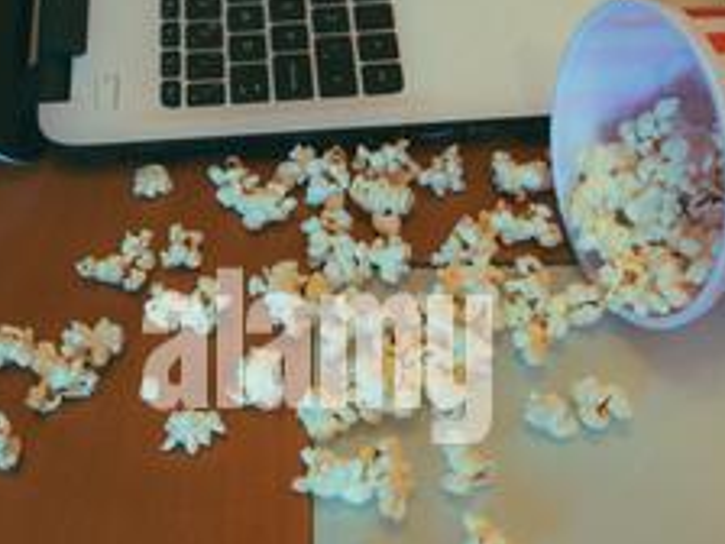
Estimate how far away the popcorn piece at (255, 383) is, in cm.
63.1
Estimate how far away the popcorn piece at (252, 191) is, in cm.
68.6
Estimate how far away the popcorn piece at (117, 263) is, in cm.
67.0
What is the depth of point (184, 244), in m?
0.676
